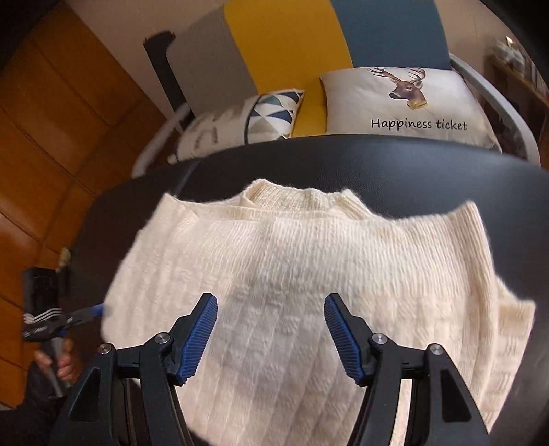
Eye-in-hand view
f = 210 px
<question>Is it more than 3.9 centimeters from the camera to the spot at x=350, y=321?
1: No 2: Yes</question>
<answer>2: Yes</answer>
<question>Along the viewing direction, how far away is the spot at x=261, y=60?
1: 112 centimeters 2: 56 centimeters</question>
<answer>2: 56 centimeters</answer>
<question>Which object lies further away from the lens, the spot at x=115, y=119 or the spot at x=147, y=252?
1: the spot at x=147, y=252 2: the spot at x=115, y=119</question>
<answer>2: the spot at x=115, y=119</answer>
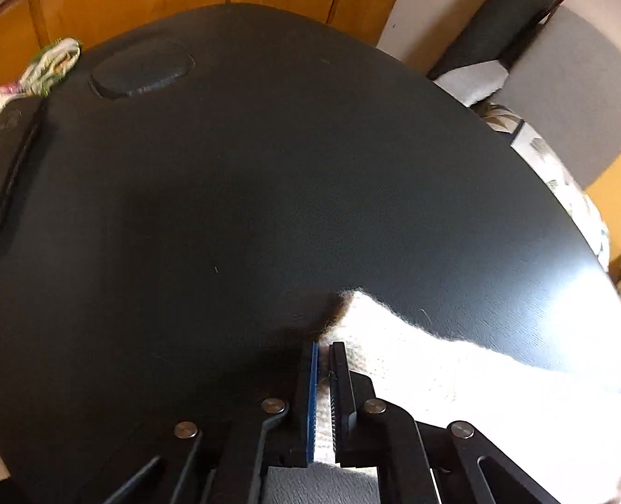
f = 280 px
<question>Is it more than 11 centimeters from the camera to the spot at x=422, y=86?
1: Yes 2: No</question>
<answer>1: Yes</answer>
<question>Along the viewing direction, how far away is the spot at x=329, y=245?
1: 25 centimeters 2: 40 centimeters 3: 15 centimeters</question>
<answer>3: 15 centimeters</answer>
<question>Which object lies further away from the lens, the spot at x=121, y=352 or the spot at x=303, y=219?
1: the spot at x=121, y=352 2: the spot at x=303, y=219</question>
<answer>2: the spot at x=303, y=219</answer>
